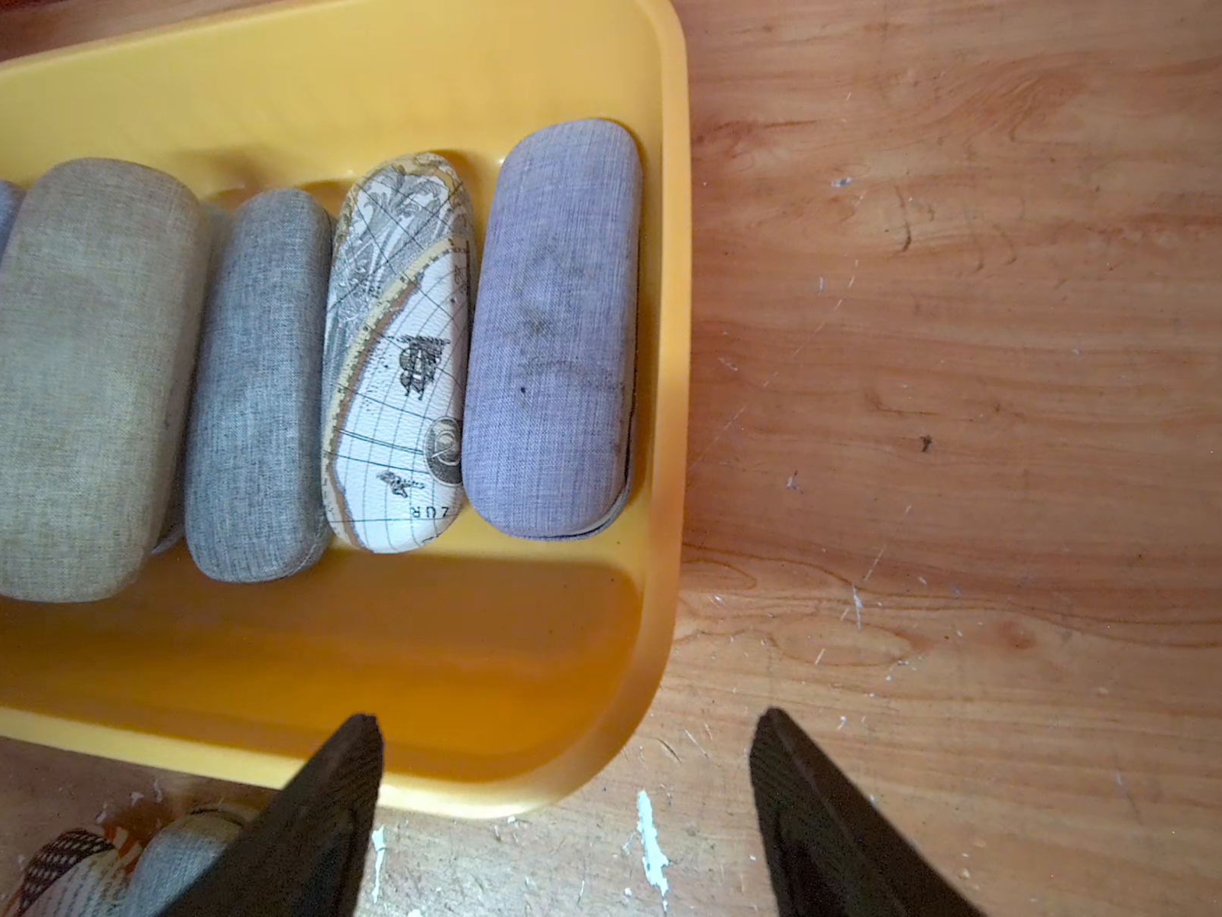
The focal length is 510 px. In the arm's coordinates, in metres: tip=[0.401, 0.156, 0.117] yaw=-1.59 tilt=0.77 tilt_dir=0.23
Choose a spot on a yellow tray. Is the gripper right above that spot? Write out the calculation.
Yellow tray: at (500, 644)
Where the gripper would land: (601, 712)
Gap right in the image ≈ -0.052 m
Gap up in the image ≈ 0.009 m
Image right, in the arm's axes = (cos(yaw), sin(yaw)) = (cos(-1.59), sin(-1.59)) = (-0.019, -1.000)
Image up, in the arm's axes = (-sin(yaw), cos(yaw)) = (1.000, -0.019)
Move = gap right · image right + gap up · image up = -0.052 · (-0.019, -1.000) + 0.009 · (1.000, -0.019) = (0.010, 0.052) m
Goal = tip + move = (0.401, 0.156) + (0.010, 0.052) = (0.411, 0.208) m
Length of the move = √(0.010² + 0.052²) = 0.053 m
Lined up (within 0.02 m)? 0.053 ≥ 0.02, so no
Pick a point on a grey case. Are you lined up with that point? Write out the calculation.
Grey case: at (551, 367)
Where the gripper would land: (601, 712)
Gap right in the image ≈ -0.022 m
Gap up in the image ≈ 0.097 m
Image right, in the arm's axes = (cos(yaw), sin(yaw)) = (cos(-1.59), sin(-1.59)) = (-0.019, -1.000)
Image up, in the arm's axes = (-sin(yaw), cos(yaw)) = (1.000, -0.019)
Move = gap right · image right + gap up · image up = -0.022 · (-0.019, -1.000) + 0.097 · (1.000, -0.019) = (0.097, 0.020) m
Goal = tip + move = (0.401, 0.156) + (0.097, 0.020) = (0.498, 0.176) m
Length of the move = √(0.097² + 0.020²) = 0.099 m
Lined up (within 0.02 m)? 0.099 ≥ 0.02, so no
